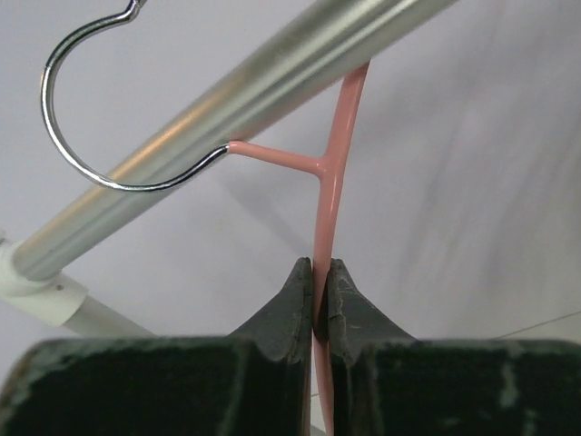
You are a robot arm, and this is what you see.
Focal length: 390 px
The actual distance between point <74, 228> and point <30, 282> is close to 5.6cm.
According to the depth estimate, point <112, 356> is 3.5cm from the camera.
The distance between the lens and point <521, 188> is 38.0cm.
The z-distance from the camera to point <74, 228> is 17.0cm.
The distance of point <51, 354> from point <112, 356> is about 0.6cm.
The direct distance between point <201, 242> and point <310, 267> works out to 37.9cm.
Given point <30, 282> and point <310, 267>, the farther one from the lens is point <30, 282>.
